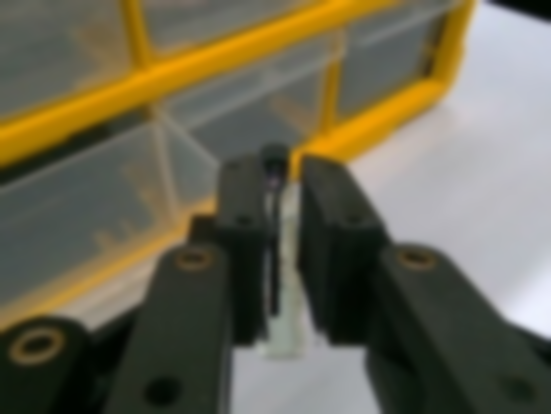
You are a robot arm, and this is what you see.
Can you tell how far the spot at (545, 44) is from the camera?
about 46.1 cm
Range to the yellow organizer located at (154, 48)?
about 18.6 cm
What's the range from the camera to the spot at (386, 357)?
about 7.8 cm
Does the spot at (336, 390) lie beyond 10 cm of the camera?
yes
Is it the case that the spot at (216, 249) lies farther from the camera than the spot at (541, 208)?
no
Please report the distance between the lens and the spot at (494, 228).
about 29.0 cm
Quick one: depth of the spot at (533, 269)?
about 26.9 cm
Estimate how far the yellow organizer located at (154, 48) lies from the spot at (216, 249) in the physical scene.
about 13.9 cm
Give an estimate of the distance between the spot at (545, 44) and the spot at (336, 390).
about 43.0 cm
